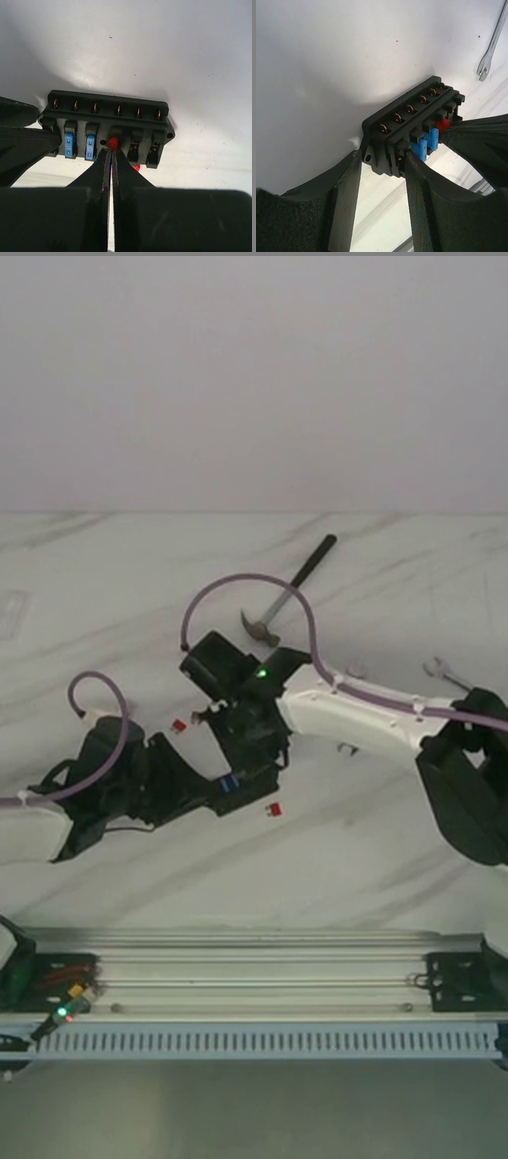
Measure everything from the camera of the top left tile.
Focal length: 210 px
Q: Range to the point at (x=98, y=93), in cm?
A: Estimated at 16.4 cm.
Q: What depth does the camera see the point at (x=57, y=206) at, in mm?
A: It's about 31 mm away.
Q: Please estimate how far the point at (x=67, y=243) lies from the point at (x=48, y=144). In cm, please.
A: The distance is about 12.6 cm.
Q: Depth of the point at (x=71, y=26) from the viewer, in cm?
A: Its depth is about 13.8 cm.
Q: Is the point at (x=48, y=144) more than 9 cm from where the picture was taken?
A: yep
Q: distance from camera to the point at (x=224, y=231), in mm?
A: Maybe 30 mm.
